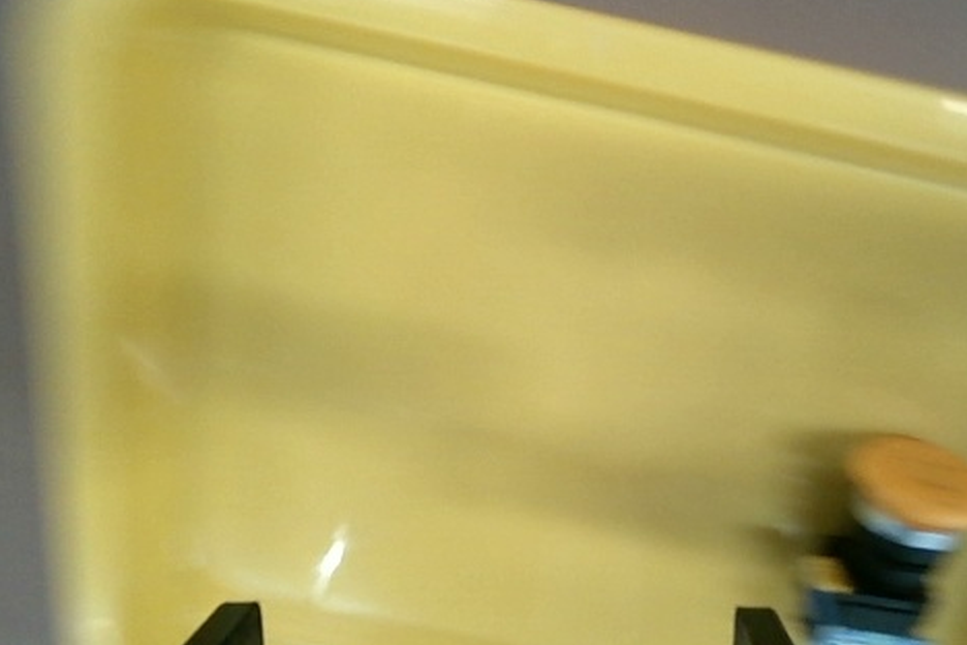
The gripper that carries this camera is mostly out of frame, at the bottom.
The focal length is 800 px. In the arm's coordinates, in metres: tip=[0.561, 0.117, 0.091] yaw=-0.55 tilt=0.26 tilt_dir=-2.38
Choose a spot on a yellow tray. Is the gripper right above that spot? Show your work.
Yellow tray: at (515, 46)
Going straight down, the gripper lands at: (543, 418)
Offset right in the picture ≈ -0.002 m
Offset up in the picture ≈ 0.111 m
Picture right, in the arm's axes = (cos(yaw), sin(yaw)) = (cos(-0.55), sin(-0.55)) = (0.853, -0.523)
Picture up, in the arm's axes = (-sin(yaw), cos(yaw)) = (0.523, 0.853)
Move = offset right × picture right + offset up × picture up = -0.002 × (0.853, -0.523) + 0.111 × (0.523, 0.853) = (0.056, 0.096) m
Goal = tip + move = (0.561, 0.117) + (0.056, 0.096) = (0.617, 0.213) m
Length of the move = √(0.056² + 0.096²) = 0.111 m
Lined up (within 0.02 m)? 0.111 ≥ 0.02, so no
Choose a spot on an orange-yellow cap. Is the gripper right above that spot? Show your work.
Orange-yellow cap: at (922, 482)
Going straight down, the gripper lands at: (543, 418)
Offset right in the picture ≈ 0.110 m
Offset up in the picture ≈ -0.009 m
Picture right, in the arm's axes = (cos(yaw), sin(yaw)) = (cos(-0.55), sin(-0.55)) = (0.853, -0.523)
Picture up, in the arm's axes = (-sin(yaw), cos(yaw)) = (0.523, 0.853)
Move = offset right × picture right + offset up × picture up = 0.110 × (0.853, -0.523) + (-0.009) × (0.523, 0.853) = (0.089, -0.065) m
Goal = tip + move = (0.561, 0.117) + (0.089, -0.065) = (0.650, 0.052) m
Length of the move = √(0.089² + (-0.065)²) = 0.110 m
Lined up (within 0.02 m)? 0.110 ≥ 0.02, so no
